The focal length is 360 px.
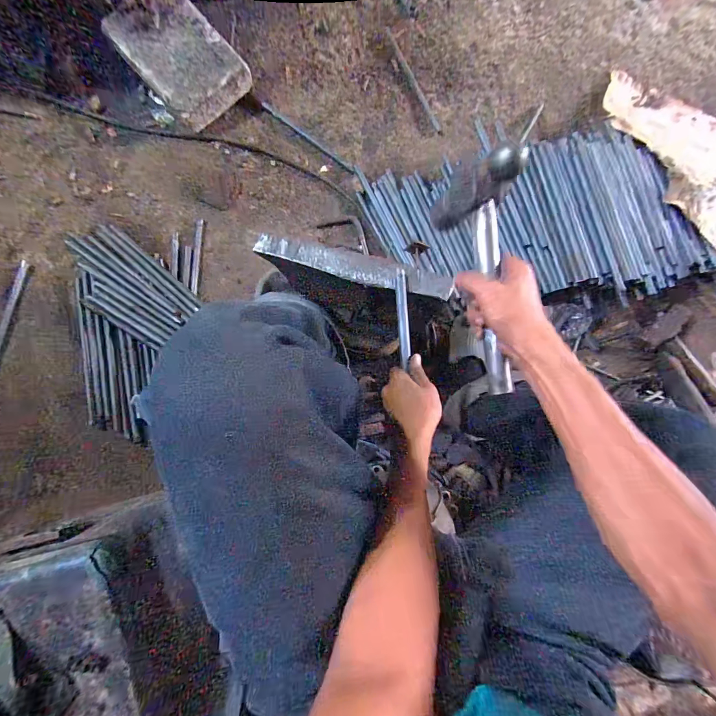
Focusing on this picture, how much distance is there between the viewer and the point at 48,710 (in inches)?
16.64

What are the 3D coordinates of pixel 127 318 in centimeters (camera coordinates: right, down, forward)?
(-51.1, -8.8, 80.8)

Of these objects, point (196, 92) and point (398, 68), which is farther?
point (398, 68)

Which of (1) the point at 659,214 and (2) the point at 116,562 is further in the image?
(1) the point at 659,214

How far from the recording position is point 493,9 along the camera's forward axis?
109.2cm

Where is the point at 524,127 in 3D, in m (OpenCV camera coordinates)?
(0.465, -0.647, 1.021)

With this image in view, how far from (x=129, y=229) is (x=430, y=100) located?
870 mm

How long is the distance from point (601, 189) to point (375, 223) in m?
0.534

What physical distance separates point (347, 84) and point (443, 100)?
0.884ft

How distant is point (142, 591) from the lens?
1.566 feet

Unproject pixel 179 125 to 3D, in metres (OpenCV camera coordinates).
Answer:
(-0.446, -0.579, 0.909)

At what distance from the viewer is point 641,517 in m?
0.292

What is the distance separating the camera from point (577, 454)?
334mm

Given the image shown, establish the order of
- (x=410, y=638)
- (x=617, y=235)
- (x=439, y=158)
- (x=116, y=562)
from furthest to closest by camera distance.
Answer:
(x=439, y=158) > (x=617, y=235) > (x=116, y=562) > (x=410, y=638)

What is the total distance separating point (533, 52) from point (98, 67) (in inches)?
46.96

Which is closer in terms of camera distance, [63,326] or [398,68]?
[63,326]

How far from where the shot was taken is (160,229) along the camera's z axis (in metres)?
0.888

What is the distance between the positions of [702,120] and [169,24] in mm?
1480

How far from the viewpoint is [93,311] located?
0.822m

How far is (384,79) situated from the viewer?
101.8 centimetres

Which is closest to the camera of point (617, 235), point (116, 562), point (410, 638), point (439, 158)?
point (410, 638)

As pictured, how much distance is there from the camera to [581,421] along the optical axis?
13.14 inches

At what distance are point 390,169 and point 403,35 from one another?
1.399 ft
